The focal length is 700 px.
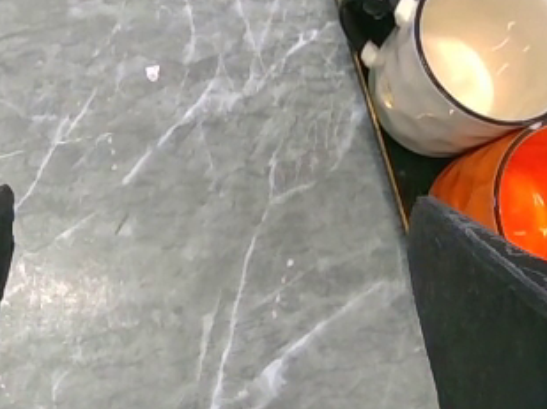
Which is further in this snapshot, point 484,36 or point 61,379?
point 484,36

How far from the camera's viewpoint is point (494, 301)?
101 mm

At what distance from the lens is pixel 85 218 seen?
374 millimetres

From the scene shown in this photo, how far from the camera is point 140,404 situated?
36.1cm

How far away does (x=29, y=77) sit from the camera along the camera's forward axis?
382 mm

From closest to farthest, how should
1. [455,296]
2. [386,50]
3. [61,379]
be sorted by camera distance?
[455,296] → [61,379] → [386,50]

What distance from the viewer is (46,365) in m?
0.35

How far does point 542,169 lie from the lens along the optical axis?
392 mm

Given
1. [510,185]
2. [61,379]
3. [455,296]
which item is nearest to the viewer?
[455,296]

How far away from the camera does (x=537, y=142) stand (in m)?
0.35

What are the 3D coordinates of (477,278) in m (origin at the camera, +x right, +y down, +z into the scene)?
(0.031, 0.011, 0.108)

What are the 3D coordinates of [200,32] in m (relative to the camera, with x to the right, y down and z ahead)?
(-0.044, -0.104, 0.412)

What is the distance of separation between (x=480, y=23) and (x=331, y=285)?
0.17m

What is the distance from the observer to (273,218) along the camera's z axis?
39.7 cm

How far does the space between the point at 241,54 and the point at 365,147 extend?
94mm

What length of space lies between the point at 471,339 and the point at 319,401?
0.28 meters

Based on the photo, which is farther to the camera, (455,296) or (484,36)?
(484,36)

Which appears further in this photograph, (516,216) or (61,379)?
(516,216)

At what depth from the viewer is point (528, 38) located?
375mm

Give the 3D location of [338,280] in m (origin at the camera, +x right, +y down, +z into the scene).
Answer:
(0.036, 0.042, 0.399)

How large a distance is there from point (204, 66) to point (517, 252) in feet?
1.05

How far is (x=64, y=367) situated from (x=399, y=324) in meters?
0.18

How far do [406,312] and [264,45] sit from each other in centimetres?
17.7
